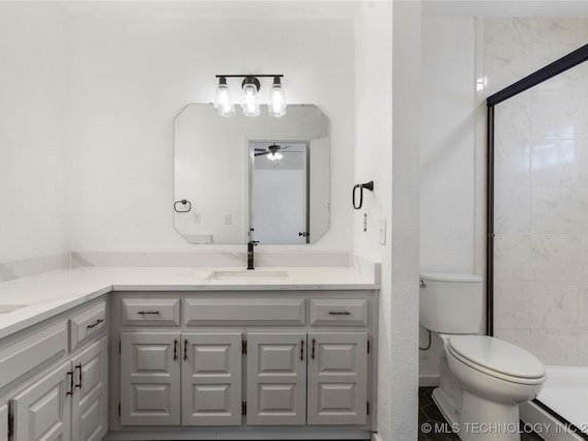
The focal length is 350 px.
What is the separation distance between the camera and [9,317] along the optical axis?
1172 millimetres

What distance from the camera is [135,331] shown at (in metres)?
1.75

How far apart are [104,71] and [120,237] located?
1.10 m

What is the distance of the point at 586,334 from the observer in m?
2.43

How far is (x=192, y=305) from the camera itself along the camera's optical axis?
177cm

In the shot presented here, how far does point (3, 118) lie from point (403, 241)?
2.06 metres

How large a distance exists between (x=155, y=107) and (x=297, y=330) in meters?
1.69

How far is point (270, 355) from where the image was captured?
1806 millimetres

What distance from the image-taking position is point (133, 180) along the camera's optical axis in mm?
2313

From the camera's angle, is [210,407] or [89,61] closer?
[210,407]

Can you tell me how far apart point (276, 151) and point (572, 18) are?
2175mm

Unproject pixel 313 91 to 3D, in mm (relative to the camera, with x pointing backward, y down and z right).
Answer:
(-2388, -864, 126)

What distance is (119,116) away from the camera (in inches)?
90.5

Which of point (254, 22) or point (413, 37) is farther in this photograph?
point (254, 22)

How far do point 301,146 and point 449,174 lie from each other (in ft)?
3.31

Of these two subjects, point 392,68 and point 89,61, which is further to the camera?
point 89,61

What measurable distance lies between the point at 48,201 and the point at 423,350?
257 cm

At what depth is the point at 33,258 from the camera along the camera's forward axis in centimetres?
194

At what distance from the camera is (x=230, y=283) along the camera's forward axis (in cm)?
179

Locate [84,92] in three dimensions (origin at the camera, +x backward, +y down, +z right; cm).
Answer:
(-228, -84, -138)

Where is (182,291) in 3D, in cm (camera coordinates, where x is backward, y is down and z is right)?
(-177, 36, -56)
